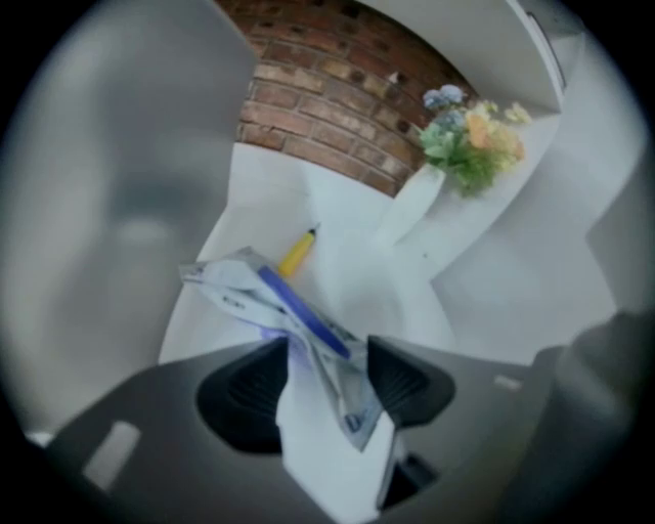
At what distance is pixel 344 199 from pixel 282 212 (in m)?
0.194

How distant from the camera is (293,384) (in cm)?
12.9

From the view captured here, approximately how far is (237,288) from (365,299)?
0.177m

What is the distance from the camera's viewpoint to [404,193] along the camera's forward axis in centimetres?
30.0

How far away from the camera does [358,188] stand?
395mm

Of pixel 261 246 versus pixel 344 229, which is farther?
pixel 344 229

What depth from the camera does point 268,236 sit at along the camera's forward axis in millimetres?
228

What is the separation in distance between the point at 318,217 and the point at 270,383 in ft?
0.971

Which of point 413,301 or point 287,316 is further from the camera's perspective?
point 413,301

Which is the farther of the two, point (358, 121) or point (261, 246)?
point (358, 121)

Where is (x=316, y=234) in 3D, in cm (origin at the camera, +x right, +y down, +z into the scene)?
(-2.4, -5.3, 27.7)

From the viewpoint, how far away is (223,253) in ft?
0.579

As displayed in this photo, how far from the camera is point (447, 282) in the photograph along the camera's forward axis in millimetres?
299

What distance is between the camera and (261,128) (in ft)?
1.013

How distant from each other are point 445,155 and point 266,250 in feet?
1.079

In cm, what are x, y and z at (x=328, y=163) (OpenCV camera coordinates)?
(-0.5, -29.3, 40.2)

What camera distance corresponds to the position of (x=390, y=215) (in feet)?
1.101

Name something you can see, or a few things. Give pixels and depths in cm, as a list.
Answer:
- pen (298, 251): 22.2 cm
- packet (276, 298): 9.9 cm
